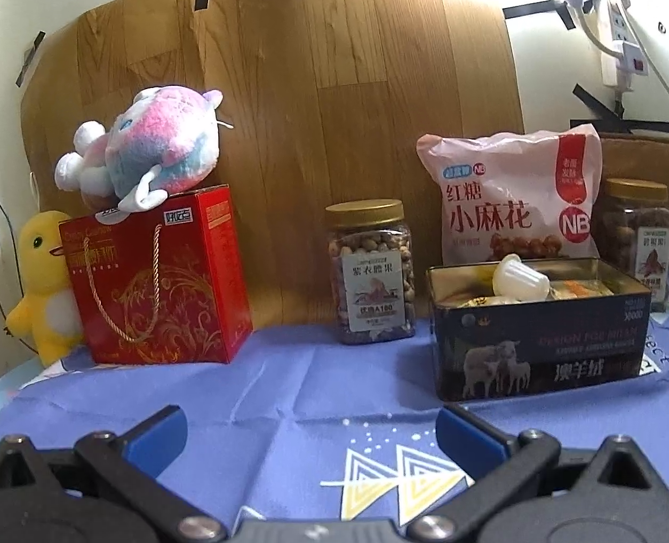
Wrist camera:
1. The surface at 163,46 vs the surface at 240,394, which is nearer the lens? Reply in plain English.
From the camera's viewpoint, the closer of the surface at 163,46 and the surface at 240,394 is the surface at 240,394.
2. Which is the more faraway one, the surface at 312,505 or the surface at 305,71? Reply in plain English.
Of the surface at 312,505 and the surface at 305,71, the more distant from the viewpoint is the surface at 305,71.
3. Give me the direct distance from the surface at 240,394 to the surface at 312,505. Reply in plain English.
The distance of the surface at 240,394 from the surface at 312,505 is about 0.155 m.
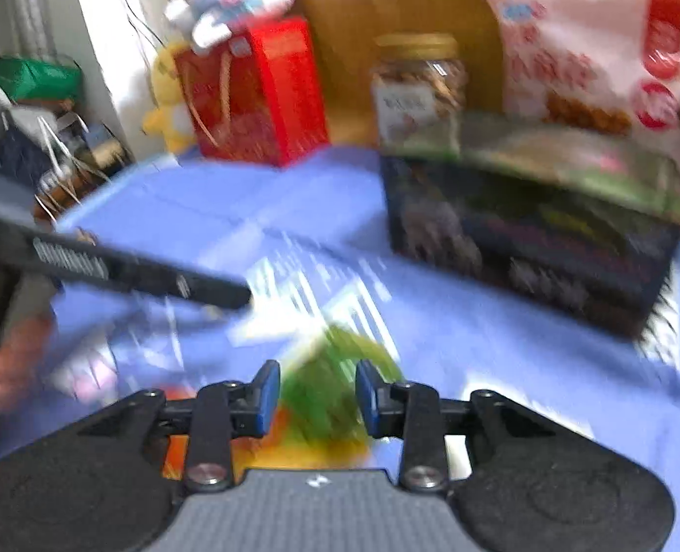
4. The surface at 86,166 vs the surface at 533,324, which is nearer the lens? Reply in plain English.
From the camera's viewpoint, the closer of the surface at 86,166 and the surface at 533,324 is the surface at 533,324.
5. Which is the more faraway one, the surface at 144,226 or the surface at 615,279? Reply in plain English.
Of the surface at 144,226 and the surface at 615,279, the more distant from the viewpoint is the surface at 144,226.
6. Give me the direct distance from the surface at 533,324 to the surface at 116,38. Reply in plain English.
The distance of the surface at 533,324 from the surface at 116,38 is about 0.869 m.
